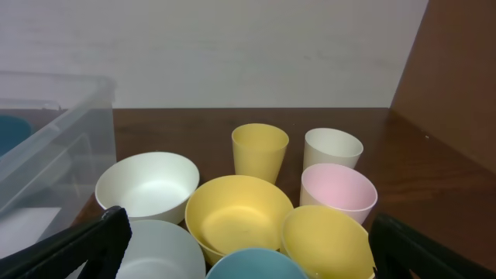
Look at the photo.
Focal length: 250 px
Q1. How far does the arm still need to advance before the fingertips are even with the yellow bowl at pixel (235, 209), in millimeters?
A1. roughly 191 mm

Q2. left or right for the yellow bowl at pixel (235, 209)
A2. left

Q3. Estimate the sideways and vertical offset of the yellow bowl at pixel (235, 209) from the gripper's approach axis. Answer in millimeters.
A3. left: 14 mm, then down: 152 mm

